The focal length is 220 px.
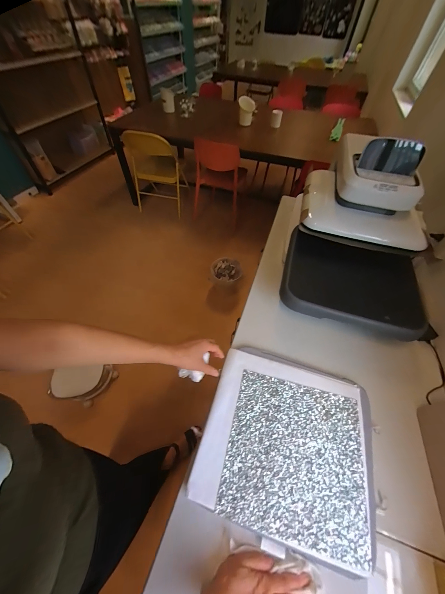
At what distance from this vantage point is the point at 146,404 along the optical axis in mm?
1312

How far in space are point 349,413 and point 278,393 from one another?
17.8 cm

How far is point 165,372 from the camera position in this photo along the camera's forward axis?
139.7 centimetres

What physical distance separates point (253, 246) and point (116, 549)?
6.125ft

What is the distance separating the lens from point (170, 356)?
0.468 m

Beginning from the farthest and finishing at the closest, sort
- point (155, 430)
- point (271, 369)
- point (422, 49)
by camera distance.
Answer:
1. point (422, 49)
2. point (155, 430)
3. point (271, 369)

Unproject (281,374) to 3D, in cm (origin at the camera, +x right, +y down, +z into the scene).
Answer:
(16.2, 21.1, 59.7)

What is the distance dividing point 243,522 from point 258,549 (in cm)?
4.8

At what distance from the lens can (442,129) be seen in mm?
922

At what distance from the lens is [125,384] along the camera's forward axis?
1334 mm

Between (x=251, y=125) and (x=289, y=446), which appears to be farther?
(x=251, y=125)

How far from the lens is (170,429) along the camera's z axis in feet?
4.061

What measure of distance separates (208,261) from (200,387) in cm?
114.7

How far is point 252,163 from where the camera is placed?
1.946 metres

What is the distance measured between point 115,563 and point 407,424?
0.733 m

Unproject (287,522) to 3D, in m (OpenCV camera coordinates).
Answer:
(0.128, 0.445, 0.431)

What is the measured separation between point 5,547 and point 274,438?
0.463m

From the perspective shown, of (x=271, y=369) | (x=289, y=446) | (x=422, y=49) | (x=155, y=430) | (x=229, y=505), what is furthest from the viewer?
(x=422, y=49)

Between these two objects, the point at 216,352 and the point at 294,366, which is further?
the point at 294,366

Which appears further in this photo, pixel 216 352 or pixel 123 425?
pixel 123 425

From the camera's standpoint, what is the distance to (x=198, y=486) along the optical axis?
0.458 metres

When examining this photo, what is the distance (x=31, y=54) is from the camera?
1.692 metres

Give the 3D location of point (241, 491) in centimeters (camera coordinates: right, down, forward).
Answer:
(4.0, 40.5, 45.5)
